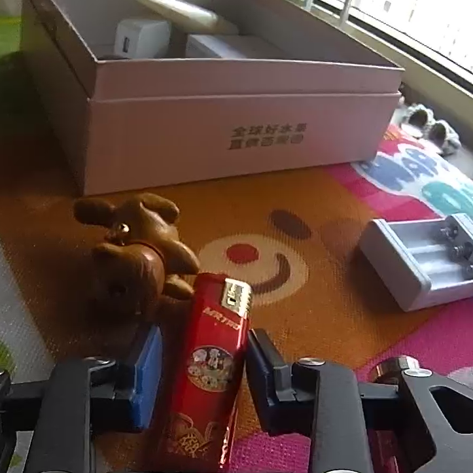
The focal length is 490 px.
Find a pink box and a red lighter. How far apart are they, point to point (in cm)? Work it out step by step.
Pink box: pixel (132, 122), depth ≈ 21.5 cm
Red lighter: pixel (197, 432), depth ≈ 11.8 cm
Offset in the image plane ≈ 10.3 cm
Depth offset = 21.5 - 11.8 = 9.7 cm
Straight-line distance = √(offset in the image plane² + depth offset²) = √(10.3² + 9.7²) = 14.1 cm
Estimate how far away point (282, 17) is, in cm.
37.1
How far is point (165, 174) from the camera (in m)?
0.244
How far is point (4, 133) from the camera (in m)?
0.263
